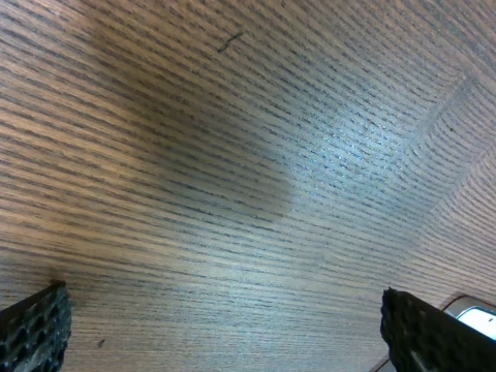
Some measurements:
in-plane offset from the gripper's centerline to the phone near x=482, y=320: Right by 0.146 m / down by 0.082 m.
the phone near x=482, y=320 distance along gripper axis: 0.069 m.
